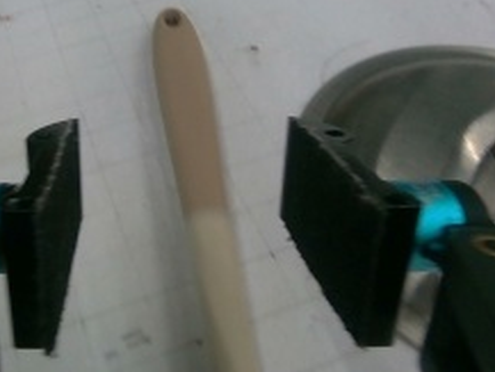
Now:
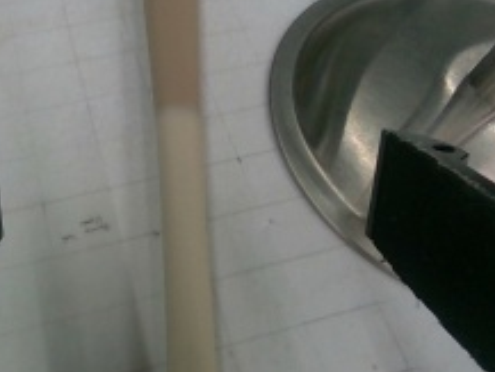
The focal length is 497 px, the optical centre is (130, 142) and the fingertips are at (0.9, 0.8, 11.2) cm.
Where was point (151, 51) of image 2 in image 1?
[172, 150]
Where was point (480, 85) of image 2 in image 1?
out of view
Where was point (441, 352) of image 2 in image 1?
out of view
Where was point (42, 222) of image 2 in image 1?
[83, 340]
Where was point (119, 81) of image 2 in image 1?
[144, 184]
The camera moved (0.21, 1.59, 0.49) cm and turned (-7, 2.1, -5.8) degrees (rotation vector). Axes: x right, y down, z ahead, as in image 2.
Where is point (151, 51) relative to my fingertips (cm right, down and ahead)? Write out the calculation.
Match in image 1: (172, 150)
Lens distortion: small
Without the rotation = (172, 150) rotated by (7, -2.1, 5.8) degrees = (156, 93)
Shift in y = 93 - 51 = 42 px
Pixels from centre = 93 - 142 = -49 px
Depth = (focal length * move down - pixels from centre * move ahead) / shift = (497 * 1.59 - (-49) * 0.49) / 42 = (790.23 - (-24.01)) / 42 = 814.24 / 42 = 19.4 cm
Right of the camera = (x - centre x) * depth / focal length = (151 - 130) * 19.4 / 497 = 0.8 cm
Down from the camera = (y - centre y) * depth / focal length = (51 - 142) * 19.4 / 497 = -3.6 cm
From the fingertips = (right, down, depth) - fingertips = (0.8, -3.6, 19.4) - (0.9, 0.8, 11.2) = (-0.1, -4.4, 8.2) cm
Would closing now pinch that exact spot? no
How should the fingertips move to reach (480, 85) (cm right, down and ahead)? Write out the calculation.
Match in image 1: out of view, so can't triangulate
Depth by eye: about 16.4 cm
Right of the camera: about 11.7 cm
Down from the camera: about -1.9 cm
From the fingertips = (right, down, depth) - fingertips = (11.7, -1.9, 16.4) - (0.9, 0.8, 11.2) = (10.8, -2.7, 5.2) cm
Would closing now pinch that exact spot? no
